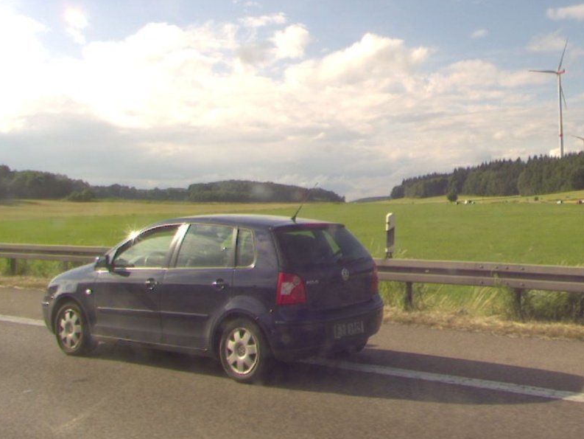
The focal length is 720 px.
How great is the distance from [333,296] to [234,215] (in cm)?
138

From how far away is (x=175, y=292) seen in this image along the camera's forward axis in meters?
6.99

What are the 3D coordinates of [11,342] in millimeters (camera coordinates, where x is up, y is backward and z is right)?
(-1337, -9041, -3121)

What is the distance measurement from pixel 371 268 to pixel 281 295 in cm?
112

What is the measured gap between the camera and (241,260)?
666 cm

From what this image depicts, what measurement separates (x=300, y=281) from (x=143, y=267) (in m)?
2.07

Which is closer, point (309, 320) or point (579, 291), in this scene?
point (309, 320)

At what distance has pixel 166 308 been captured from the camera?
7.12 metres

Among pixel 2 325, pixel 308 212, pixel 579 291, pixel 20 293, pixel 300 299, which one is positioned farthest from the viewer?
pixel 20 293

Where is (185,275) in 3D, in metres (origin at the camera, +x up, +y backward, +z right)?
(-0.49, -6.96, -0.95)

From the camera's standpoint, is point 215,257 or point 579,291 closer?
point 215,257

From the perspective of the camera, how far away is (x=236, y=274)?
21.6 feet

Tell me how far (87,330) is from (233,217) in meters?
2.08

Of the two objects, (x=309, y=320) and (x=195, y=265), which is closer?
(x=309, y=320)

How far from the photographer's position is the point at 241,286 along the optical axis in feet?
21.5

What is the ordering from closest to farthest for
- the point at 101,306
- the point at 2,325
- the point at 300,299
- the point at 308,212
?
1. the point at 300,299
2. the point at 308,212
3. the point at 101,306
4. the point at 2,325

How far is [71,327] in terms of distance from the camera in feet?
26.9

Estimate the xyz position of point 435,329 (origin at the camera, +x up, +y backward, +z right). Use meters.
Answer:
(-1.34, -9.04, 1.82)

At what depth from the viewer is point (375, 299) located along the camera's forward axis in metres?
6.99

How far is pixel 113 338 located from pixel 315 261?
2.39 metres

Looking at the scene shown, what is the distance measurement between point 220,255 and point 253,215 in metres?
1.58

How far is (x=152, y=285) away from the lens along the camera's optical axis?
7.32 m

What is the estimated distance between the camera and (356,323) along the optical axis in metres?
6.56
